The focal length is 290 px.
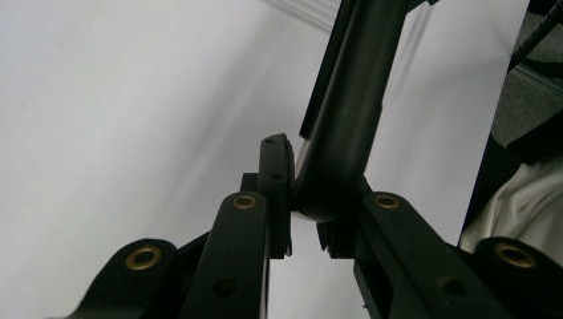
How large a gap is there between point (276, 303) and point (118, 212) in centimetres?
13.2

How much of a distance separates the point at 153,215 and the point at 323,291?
0.451 feet

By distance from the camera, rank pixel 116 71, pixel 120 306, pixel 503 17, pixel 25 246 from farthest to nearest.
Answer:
pixel 503 17, pixel 116 71, pixel 25 246, pixel 120 306

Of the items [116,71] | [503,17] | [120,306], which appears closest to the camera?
[120,306]

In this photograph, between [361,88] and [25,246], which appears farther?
[25,246]

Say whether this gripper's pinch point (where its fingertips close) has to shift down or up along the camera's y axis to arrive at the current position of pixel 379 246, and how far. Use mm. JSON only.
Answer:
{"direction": "down", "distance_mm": 18}

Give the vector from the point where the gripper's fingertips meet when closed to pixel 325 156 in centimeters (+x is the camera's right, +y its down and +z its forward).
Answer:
(0.2, -0.3, -3.6)

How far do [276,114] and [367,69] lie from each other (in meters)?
0.17

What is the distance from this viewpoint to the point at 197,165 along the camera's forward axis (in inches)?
8.84

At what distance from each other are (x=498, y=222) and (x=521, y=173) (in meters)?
0.09

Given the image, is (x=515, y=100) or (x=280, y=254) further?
(x=515, y=100)

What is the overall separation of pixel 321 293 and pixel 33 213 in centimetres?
21.3

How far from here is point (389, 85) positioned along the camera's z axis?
0.27m

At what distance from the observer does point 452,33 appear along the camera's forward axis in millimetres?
291

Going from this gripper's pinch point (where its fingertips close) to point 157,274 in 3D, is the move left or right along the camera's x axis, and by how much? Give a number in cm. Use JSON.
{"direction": "left", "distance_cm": 3.4}

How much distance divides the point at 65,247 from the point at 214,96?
0.15 metres

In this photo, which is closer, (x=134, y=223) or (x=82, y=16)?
(x=134, y=223)

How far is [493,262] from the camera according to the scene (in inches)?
2.35

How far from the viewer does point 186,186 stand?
0.22 m

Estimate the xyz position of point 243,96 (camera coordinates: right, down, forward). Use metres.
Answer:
(-0.032, -0.054, 0.244)

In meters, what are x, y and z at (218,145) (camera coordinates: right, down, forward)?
(-0.051, -0.011, 0.231)

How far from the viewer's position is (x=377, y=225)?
0.07 metres

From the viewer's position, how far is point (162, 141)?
22.6cm

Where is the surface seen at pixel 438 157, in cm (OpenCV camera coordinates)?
(13.9, -0.2, 25.4)

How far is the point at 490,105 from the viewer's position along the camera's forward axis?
0.28 metres

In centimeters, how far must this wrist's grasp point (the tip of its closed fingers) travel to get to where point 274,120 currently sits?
13.6

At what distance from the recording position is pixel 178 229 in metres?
0.21
